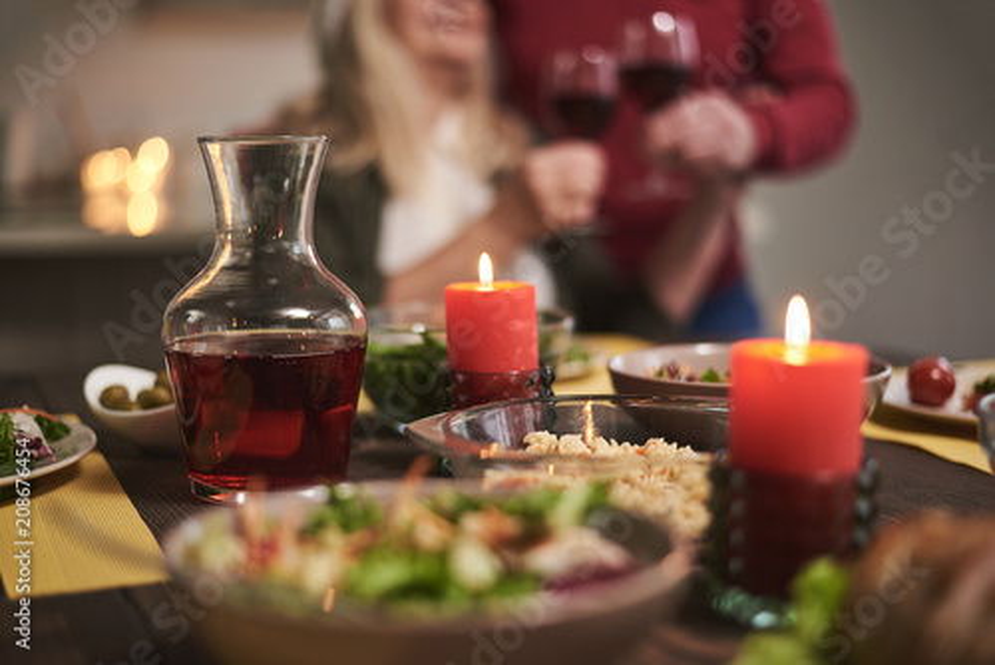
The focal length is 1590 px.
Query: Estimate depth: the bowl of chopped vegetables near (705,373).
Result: ~1190 mm
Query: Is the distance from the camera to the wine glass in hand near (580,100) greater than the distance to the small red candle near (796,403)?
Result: Yes
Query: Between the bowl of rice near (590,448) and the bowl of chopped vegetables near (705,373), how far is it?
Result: ~236 mm
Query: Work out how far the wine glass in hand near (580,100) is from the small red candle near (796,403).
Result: ~1030 mm
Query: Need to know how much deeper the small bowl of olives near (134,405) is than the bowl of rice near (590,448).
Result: ~172 mm
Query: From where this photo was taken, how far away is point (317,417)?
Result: ~1009 mm
